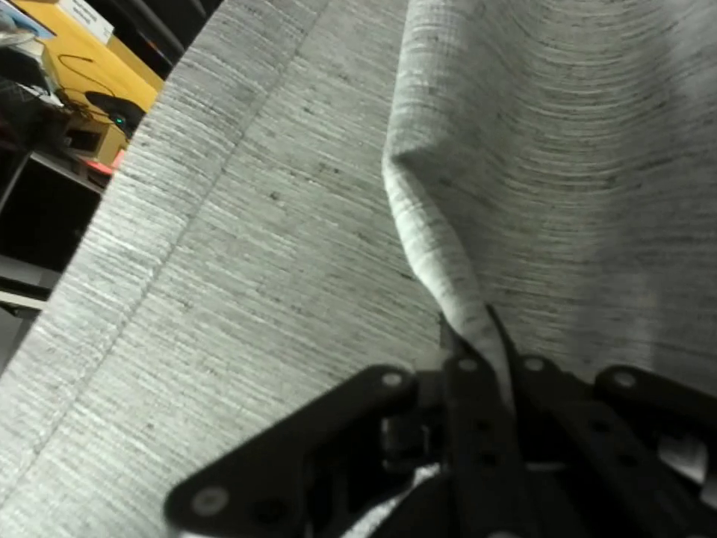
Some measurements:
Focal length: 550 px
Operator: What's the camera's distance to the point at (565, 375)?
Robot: 12.3 centimeters or so.
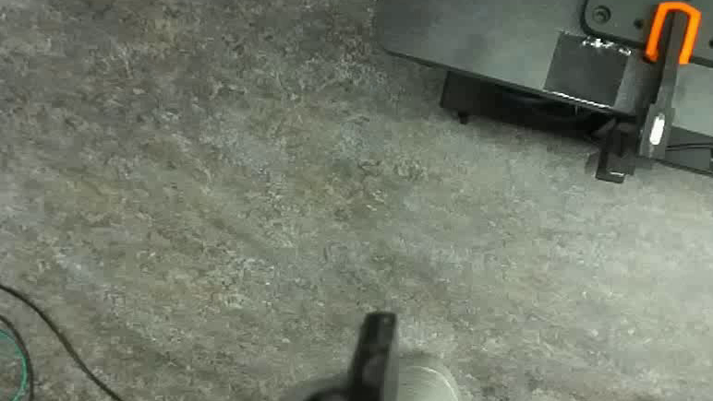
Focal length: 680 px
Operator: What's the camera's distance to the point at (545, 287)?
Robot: 128.5 centimeters or so.
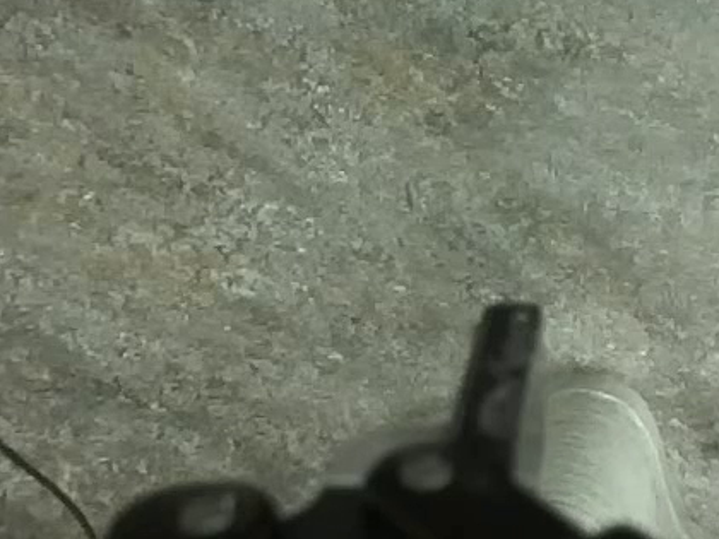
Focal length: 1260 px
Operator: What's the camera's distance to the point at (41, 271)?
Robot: 149.5 centimeters or so.
